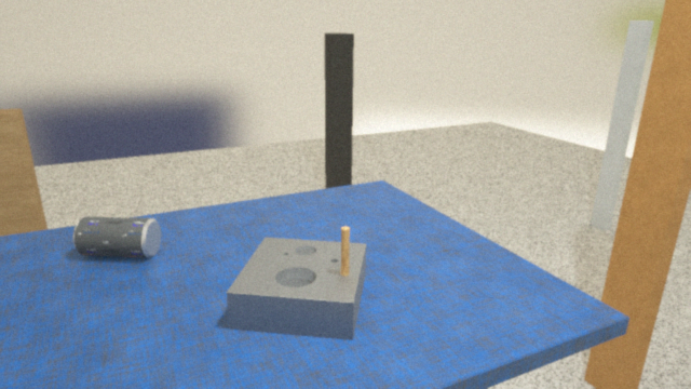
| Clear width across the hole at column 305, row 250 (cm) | 3.3 centimeters |
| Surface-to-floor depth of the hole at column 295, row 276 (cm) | 1.8 centimeters |
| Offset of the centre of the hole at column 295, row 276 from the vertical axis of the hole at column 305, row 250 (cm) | 8.1 centimeters |
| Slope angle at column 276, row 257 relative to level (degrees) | 0° |
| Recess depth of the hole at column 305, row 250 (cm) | 0.6 centimeters |
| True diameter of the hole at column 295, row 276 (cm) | 5.5 centimeters |
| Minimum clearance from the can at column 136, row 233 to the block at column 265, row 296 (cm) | 19.6 centimeters |
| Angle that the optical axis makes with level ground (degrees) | 20° |
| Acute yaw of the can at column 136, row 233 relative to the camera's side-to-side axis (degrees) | 4° |
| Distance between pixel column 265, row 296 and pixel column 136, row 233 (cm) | 30.2 centimeters |
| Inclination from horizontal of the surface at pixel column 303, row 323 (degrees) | 90° |
